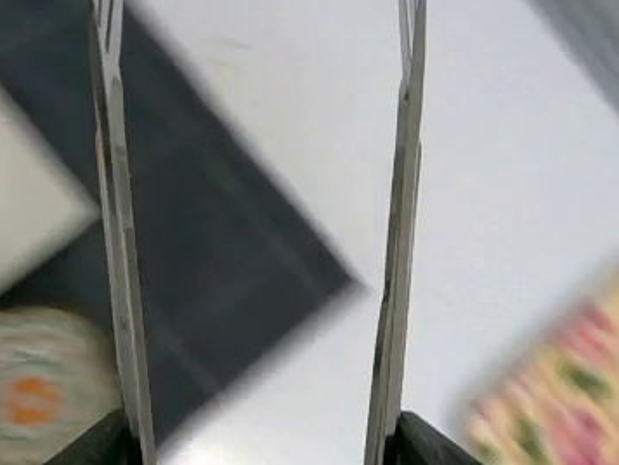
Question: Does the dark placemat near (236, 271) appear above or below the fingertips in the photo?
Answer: Above

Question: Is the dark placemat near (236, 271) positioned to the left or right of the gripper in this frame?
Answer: Left

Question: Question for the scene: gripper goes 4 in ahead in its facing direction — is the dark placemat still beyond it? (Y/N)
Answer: Y

